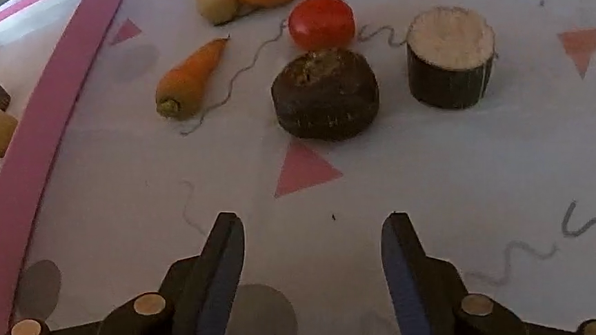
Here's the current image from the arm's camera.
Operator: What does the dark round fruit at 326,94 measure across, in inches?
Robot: approximately 1.5 in
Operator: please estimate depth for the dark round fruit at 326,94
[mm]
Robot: approximately 155 mm
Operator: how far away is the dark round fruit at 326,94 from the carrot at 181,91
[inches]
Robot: approximately 2.7 in
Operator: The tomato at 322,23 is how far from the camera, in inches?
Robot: approximately 7.3 in
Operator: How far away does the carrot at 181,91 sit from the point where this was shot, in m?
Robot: approximately 0.183 m
